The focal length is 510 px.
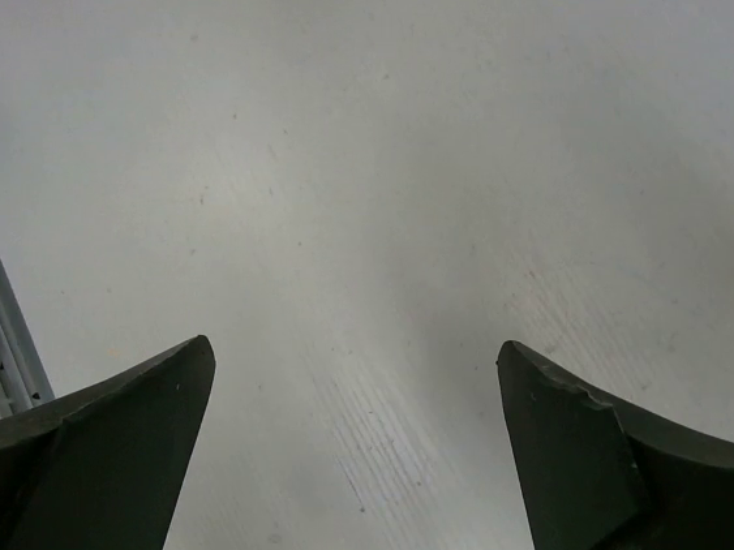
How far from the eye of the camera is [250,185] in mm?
318

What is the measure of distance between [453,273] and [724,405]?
14.4cm

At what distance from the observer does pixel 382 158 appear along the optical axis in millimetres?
297

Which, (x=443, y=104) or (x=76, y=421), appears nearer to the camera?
(x=76, y=421)

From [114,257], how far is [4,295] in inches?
3.79

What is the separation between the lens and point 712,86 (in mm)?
255

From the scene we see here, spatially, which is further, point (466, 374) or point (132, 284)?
point (132, 284)

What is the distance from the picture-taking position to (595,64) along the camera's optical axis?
272mm

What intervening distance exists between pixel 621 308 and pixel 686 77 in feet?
0.402

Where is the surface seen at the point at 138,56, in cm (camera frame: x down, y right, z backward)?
(-14.9, -15.6, -35.6)

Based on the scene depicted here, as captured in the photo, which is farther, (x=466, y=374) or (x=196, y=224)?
(x=196, y=224)

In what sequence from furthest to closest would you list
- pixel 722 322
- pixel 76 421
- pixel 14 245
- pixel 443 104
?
pixel 14 245
pixel 443 104
pixel 722 322
pixel 76 421

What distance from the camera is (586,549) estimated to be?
8.8 cm

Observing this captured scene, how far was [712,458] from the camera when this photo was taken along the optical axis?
66mm

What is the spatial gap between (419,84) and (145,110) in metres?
0.186

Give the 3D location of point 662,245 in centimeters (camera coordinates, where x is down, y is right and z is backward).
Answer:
(-1.5, 14.7, -25.0)

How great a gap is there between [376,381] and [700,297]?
168mm

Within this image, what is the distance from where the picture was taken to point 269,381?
29.7 centimetres

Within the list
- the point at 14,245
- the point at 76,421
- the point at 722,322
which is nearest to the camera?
the point at 76,421

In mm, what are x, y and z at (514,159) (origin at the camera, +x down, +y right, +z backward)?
(-62, 80, -277)

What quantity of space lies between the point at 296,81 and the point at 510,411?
25.4 centimetres

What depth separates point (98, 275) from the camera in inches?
13.38

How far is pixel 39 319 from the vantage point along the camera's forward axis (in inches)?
13.69
